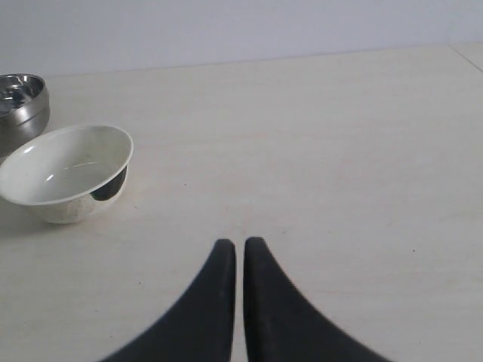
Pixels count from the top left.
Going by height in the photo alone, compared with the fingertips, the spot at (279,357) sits lower.
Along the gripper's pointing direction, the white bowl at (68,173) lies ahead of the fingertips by 28.4 cm.
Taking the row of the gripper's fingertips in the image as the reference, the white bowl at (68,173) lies above it.
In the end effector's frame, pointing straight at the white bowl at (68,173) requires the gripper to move down.
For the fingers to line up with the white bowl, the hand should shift 18.6 cm left.
